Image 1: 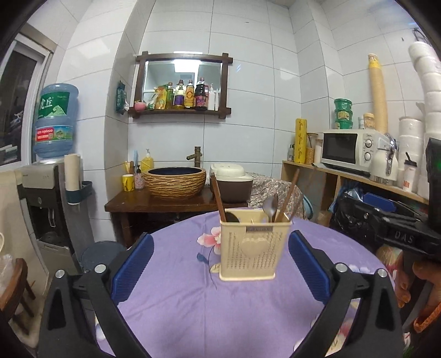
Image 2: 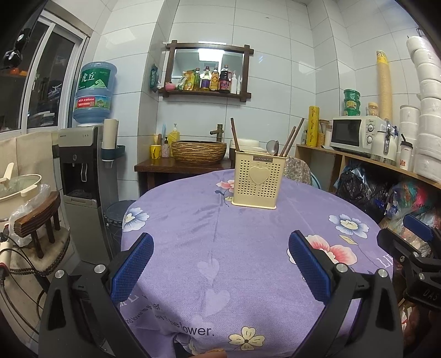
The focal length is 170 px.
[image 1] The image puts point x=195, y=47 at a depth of 104.3 centimetres.
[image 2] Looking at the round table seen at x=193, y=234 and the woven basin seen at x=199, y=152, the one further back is the woven basin.
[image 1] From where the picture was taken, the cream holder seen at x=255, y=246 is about 31.6 centimetres away.
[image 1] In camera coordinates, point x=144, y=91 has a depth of 106.4 centimetres.
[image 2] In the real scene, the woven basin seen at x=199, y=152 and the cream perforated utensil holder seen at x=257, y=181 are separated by 61.6 centimetres, point to point.
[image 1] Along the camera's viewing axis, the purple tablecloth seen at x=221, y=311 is 25.3 centimetres out.
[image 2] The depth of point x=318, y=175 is 136.7 centimetres.
